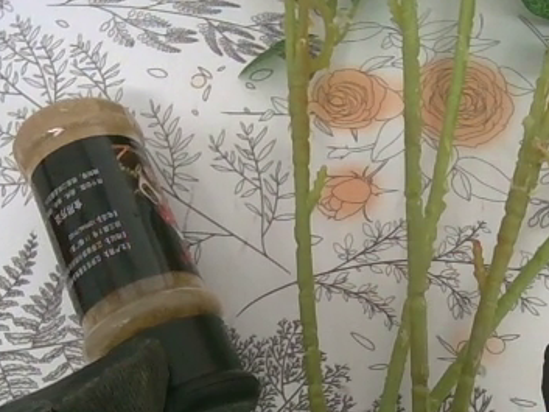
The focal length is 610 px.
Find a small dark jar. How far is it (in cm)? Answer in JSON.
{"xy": [128, 269], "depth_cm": 16.9}
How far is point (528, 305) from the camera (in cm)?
19.8
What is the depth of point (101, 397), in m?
0.11
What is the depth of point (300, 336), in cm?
19.7
